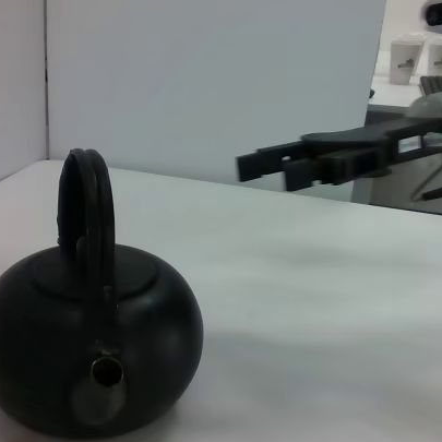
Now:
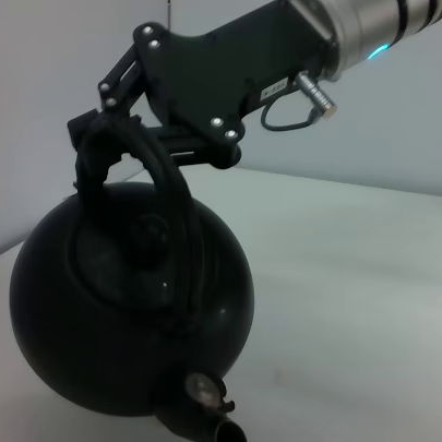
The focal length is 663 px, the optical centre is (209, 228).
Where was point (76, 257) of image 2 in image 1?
moved
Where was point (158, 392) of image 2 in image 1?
moved
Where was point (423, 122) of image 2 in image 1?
[304, 124]
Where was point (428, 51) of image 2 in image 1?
[307, 54]
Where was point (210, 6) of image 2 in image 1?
out of view
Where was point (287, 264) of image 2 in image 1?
hidden
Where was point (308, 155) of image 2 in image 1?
[193, 155]
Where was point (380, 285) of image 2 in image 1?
[261, 288]
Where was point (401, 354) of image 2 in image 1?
[280, 359]
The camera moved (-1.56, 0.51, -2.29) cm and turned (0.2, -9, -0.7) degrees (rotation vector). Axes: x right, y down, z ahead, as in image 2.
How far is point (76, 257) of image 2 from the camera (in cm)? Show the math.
Same point in image 1: it moved, so can't triangulate
Depth by eye ~ 33.8 cm
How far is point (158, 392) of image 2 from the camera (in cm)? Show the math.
Same point in image 1: it moved, so can't triangulate
Depth by eye ~ 32.3 cm
